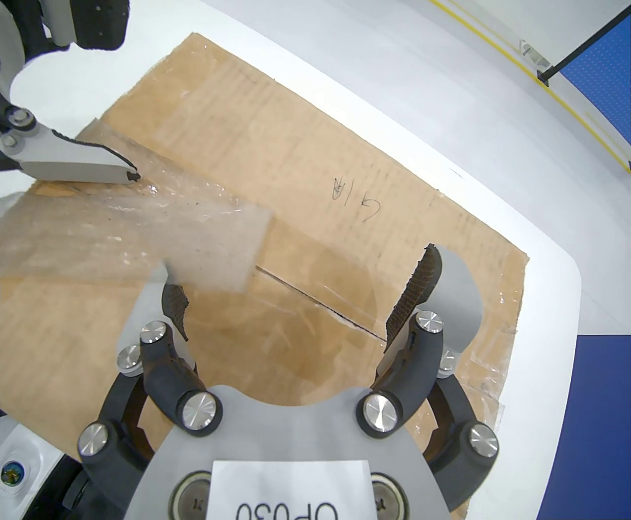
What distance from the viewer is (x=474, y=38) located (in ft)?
5.55

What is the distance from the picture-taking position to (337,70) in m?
1.26

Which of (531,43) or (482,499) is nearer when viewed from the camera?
(482,499)

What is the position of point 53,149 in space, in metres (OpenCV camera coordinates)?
(-0.115, -0.049, 0.103)

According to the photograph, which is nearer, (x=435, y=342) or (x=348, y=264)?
(x=435, y=342)

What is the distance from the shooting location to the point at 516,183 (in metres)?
1.40

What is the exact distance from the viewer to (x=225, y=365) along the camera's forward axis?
0.12 meters

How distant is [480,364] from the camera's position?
15.5 cm

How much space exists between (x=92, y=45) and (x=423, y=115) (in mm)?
1604

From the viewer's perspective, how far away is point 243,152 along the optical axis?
14.9 cm

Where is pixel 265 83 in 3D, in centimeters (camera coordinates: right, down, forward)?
(-2.6, -12.0, 16.3)

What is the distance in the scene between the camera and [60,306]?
0.11 m

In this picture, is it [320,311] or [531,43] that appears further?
[531,43]

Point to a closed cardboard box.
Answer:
[305, 163]

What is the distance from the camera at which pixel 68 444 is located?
0.307 feet

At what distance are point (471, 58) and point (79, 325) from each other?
2520 millimetres

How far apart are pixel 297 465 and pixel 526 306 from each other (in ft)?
1.69

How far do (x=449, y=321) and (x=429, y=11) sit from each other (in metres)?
2.61
